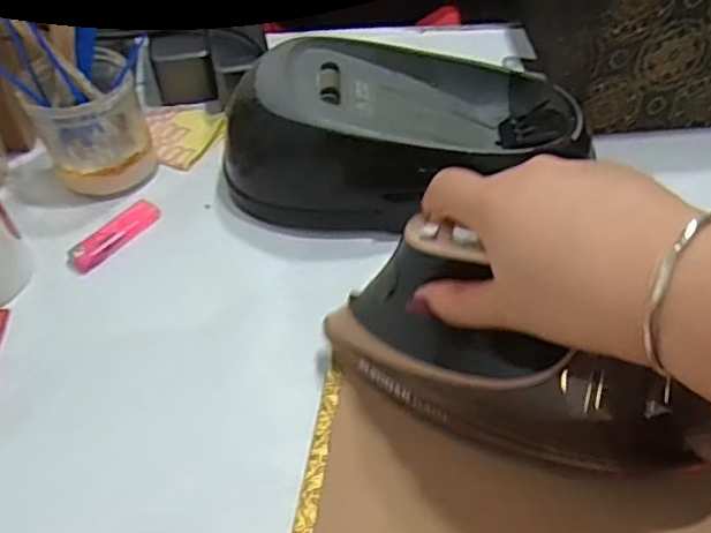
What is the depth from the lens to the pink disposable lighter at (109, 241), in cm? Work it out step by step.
Edge pixels: (70, 267), (154, 204)
Physical size across the line of sight: about 8.1 cm
Size in pixels = sqrt((154 - 70)^2 + (267 - 204)^2) = 105 px
Focal length: about 670 px
Depth = focal length * physical size / size in pixels = 670 * 8.1 / 105 = 51.7 cm
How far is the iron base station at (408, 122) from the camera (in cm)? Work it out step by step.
Edge pixels: (226, 132), (593, 144)
Physical size across the line of sight: about 29.3 cm
Size in pixels = sqrt((593 - 226)^2 + (144 - 132)^2) = 367 px
Depth = focal length * physical size / size in pixels = 670 * 29.3 / 367 = 53.5 cm
